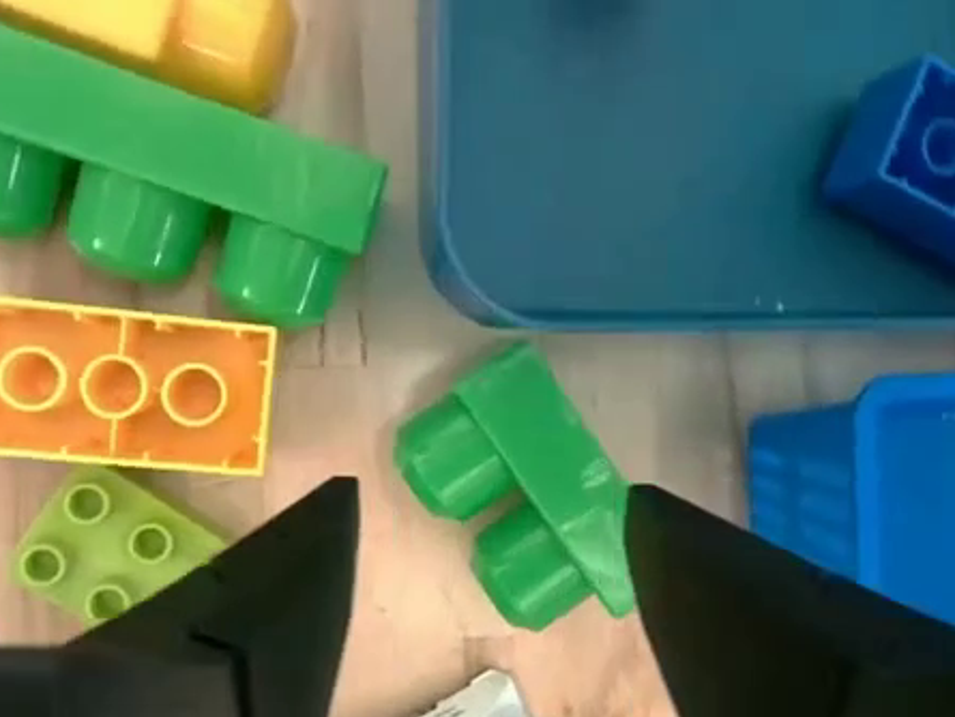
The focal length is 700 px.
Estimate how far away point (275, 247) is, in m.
0.14
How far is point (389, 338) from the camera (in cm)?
17.4
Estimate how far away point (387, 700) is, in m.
0.18
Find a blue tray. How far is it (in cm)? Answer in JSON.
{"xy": [634, 119], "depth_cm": 18.3}
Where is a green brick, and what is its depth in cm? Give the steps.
Pixel: (110, 546)
Edges: (76, 615), (153, 496)
Size in the image = √((153 − 76)² + (615 − 496)²) = 142 px
Real size ≈ 3.1 cm
Distance from the camera = focal length × real size / size in the image = 700 × 3.1 / 142 = 15.3 cm
